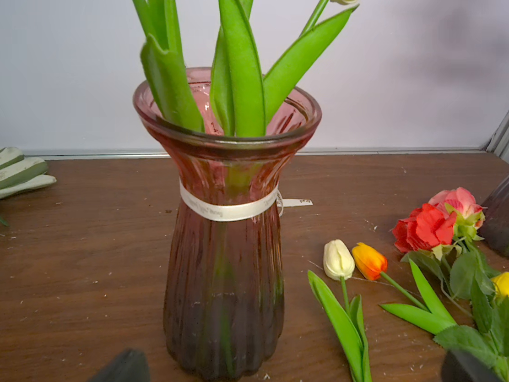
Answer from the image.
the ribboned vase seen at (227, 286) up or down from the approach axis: down
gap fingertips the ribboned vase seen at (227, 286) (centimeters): 11.5
